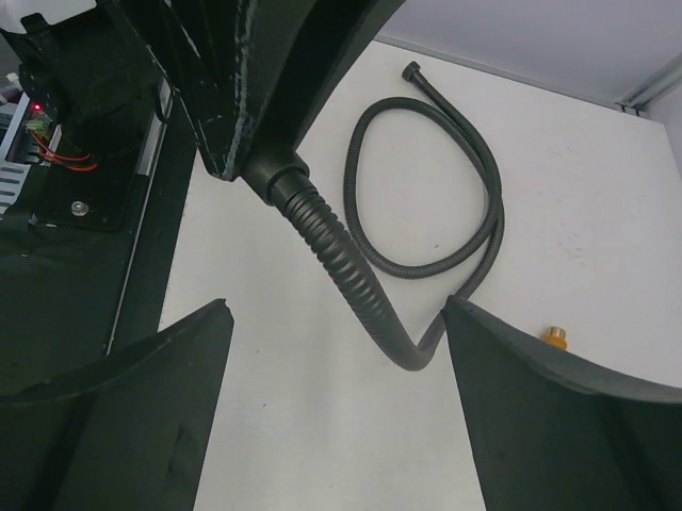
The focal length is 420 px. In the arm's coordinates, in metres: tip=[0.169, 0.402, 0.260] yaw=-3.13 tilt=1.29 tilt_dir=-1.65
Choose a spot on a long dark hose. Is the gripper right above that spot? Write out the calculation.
Long dark hose: at (290, 191)
Going straight down, the gripper lands at: (338, 309)
Gap right in the image ≈ -0.023 m
Gap up in the image ≈ 0.031 m
Image right, in the arm's axes = (cos(yaw), sin(yaw)) = (cos(-3.13), sin(-3.13)) = (-1.000, -0.012)
Image up, in the arm's axes = (-sin(yaw), cos(yaw)) = (0.012, -1.000)
Move = gap right × image right + gap up × image up = -0.023 × (-1.000, -0.012) + 0.031 × (0.012, -1.000) = (0.023, -0.031) m
Target = tip + move = (0.169, 0.402) + (0.023, -0.031) = (0.192, 0.371) m
Distance to move = √(0.023² + (-0.031)²) = 0.039 m
Lined up (within 0.02 m)? 0.039 ≥ 0.02, so no
